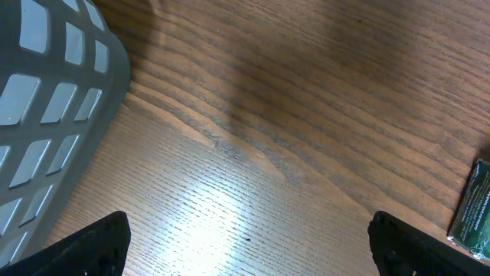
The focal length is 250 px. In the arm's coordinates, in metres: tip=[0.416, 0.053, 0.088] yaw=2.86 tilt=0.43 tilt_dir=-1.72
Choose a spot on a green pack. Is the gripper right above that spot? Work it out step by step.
Green pack: pixel (468, 234)
Where the gripper would land: (254, 178)
Gap right in the picture ≈ 0.151 m
Gap up in the picture ≈ -0.035 m
Picture right, in the arm's axes = (cos(yaw), sin(yaw)) = (cos(2.86), sin(2.86)) = (-0.961, 0.278)
Picture up, in the arm's axes = (-sin(yaw), cos(yaw)) = (-0.278, -0.961)
Move = gap right × picture right + gap up × picture up = 0.151 × (-0.961, 0.278) + (-0.035) × (-0.278, -0.961) = (-0.135, 0.076) m
Target = tip + move = (0.416, 0.053) + (-0.135, 0.076) = (0.281, 0.129) m
Length of the move = √((-0.135)² + 0.076²) = 0.155 m
Lined up (within 0.02 m)? 0.155 ≥ 0.02, so no
